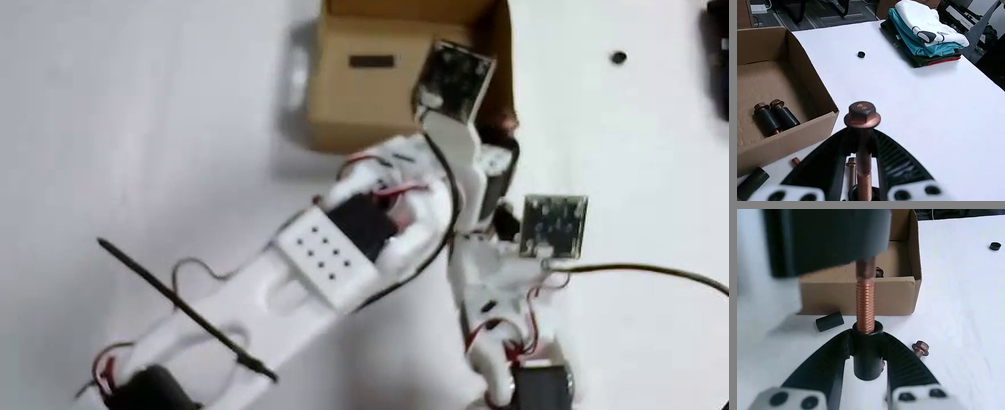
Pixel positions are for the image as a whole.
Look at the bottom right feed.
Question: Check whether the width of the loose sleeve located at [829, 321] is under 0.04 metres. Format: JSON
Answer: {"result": true}

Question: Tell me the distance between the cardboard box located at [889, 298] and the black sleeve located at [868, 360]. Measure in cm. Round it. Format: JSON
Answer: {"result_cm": 12}

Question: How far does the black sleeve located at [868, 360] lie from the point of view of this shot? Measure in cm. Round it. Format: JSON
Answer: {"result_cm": 12}

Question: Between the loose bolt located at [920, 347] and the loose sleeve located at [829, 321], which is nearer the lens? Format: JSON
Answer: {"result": "loose bolt"}

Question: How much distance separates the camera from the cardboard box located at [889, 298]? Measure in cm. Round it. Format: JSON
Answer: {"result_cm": 23}

